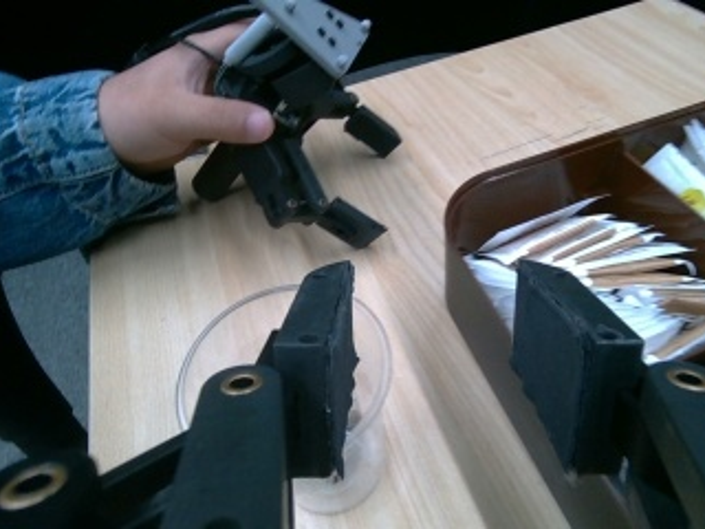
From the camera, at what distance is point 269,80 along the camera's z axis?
0.865 ft

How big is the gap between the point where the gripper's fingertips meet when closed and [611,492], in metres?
0.10

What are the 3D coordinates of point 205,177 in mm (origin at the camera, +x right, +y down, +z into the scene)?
(-101, -61, 344)

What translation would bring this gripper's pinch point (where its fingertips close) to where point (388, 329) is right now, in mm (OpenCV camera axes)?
(3, 30, 160)

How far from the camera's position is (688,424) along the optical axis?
0.06m

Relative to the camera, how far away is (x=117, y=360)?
0.935 ft

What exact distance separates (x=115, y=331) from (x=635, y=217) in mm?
313

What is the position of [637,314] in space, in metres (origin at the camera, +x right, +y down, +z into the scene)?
(0.122, 0.021, 0.194)

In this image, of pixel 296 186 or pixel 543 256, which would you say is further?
pixel 296 186

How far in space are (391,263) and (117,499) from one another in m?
0.24

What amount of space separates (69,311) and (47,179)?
1.05 metres

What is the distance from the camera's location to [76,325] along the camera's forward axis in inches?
46.38

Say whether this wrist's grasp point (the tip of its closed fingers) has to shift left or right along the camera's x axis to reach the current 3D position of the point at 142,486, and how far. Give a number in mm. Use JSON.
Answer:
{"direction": "left", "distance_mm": 47}

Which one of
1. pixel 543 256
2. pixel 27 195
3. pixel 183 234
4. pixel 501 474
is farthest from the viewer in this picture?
pixel 183 234

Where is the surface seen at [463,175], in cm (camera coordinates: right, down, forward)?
(8.2, -6.5, 34.6)

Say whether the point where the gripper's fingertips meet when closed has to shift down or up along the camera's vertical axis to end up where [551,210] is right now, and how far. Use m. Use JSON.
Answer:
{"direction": "up", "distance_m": 0.038}

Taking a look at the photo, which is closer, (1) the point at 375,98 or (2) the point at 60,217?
(2) the point at 60,217

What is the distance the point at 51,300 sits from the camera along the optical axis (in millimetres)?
1239

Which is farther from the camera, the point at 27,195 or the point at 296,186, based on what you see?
the point at 27,195

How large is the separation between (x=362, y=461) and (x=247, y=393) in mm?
174

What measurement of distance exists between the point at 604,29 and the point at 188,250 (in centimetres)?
44.2

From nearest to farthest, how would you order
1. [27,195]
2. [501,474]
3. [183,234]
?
[501,474] < [27,195] < [183,234]

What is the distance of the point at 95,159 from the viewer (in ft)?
0.95

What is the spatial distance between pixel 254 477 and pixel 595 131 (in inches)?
15.13

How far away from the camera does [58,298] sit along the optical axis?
4.079 feet

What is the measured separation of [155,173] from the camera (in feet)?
1.04

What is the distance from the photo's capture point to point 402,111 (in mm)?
408
